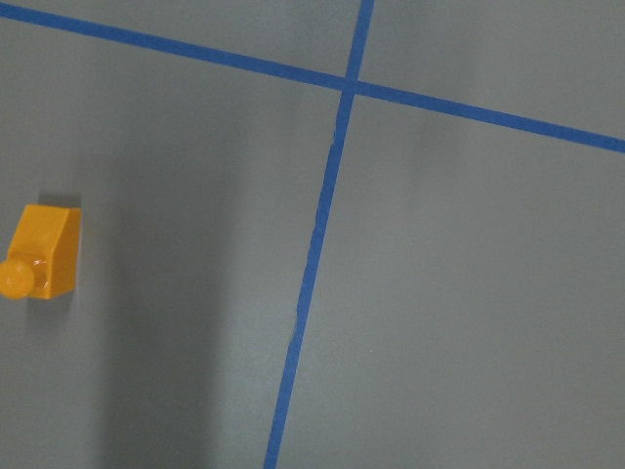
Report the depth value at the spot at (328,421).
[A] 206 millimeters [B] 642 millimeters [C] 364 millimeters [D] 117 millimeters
[C]
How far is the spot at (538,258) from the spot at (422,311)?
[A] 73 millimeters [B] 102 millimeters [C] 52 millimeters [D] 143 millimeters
[B]
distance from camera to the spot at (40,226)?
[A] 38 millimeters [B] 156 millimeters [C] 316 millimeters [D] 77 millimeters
[C]
